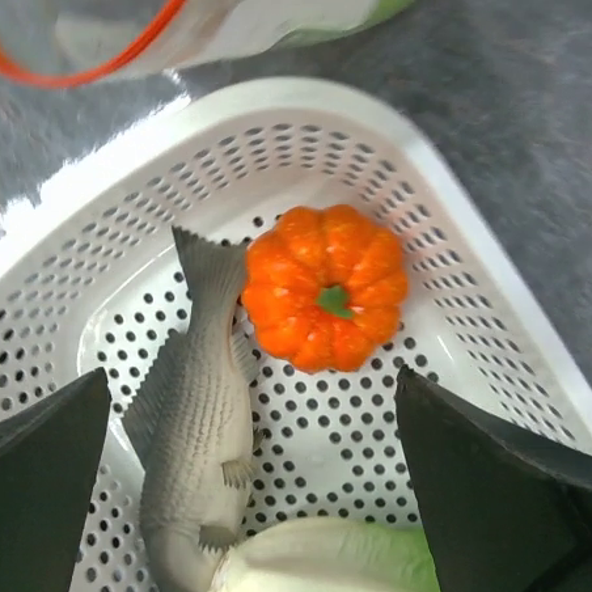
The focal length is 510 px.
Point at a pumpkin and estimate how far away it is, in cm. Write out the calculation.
Pixel: (326, 288)
Edges: (244, 291), (406, 286)
Apparent span = sqrt((406 - 244)^2 + (291 - 286)^2) = 162 px
Physical span ≈ 7.4 cm
Depth = focal length * physical span / apparent span = 510 * 7.4 / 162 = 23.3 cm
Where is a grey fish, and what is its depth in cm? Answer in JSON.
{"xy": [186, 422], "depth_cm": 26.9}
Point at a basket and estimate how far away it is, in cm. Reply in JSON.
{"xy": [79, 294], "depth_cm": 27.4}
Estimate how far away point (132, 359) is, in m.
0.292
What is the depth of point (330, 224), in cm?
22.6
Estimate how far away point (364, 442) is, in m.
0.292
